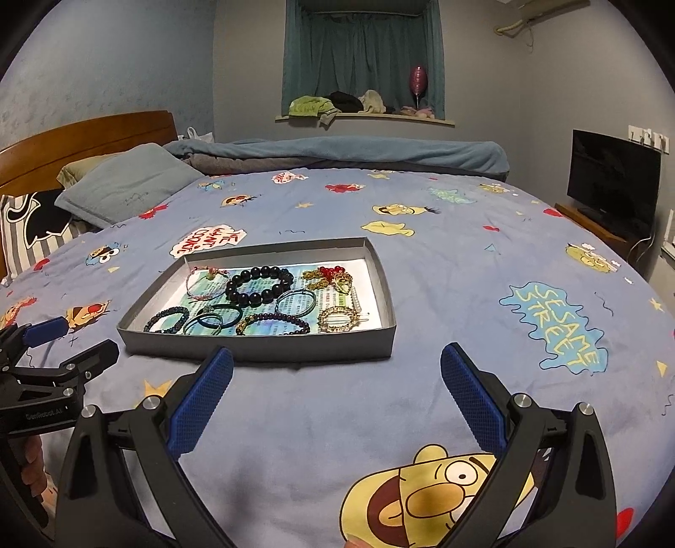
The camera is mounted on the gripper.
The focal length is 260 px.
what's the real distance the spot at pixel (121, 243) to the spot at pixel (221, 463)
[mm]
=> 618 millimetres
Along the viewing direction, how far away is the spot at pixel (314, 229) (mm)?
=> 497 millimetres
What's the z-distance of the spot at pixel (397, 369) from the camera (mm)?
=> 201 millimetres
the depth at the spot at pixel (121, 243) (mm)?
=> 491 millimetres
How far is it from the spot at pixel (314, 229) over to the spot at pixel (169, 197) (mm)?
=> 740 millimetres
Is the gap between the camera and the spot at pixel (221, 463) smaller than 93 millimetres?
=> nope
